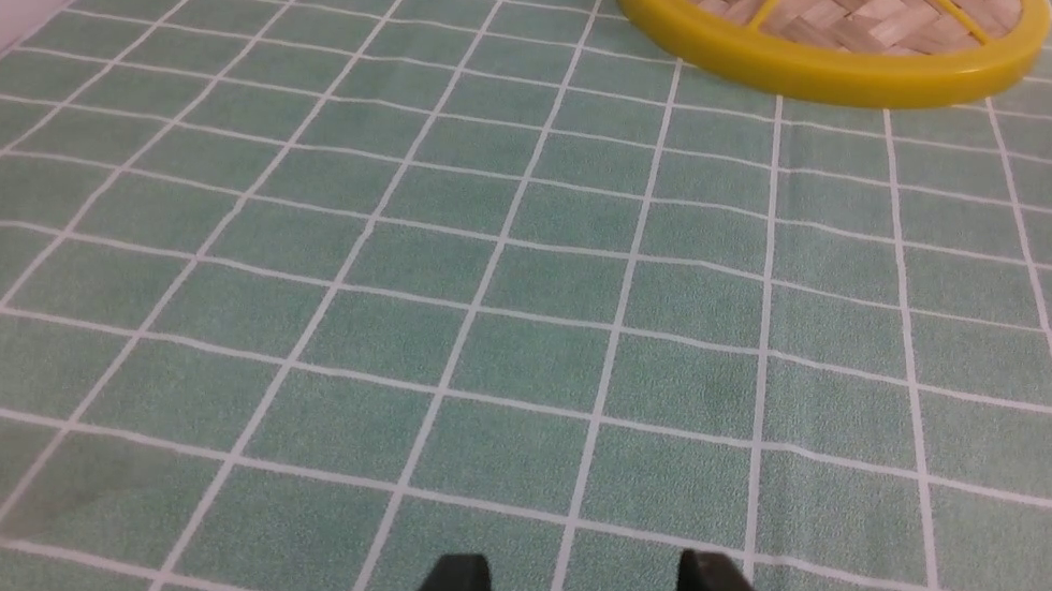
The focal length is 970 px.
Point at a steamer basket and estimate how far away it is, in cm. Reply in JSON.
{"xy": [865, 38], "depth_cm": 46.7}
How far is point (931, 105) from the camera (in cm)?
46.2
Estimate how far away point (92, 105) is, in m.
0.407
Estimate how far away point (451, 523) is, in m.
0.265
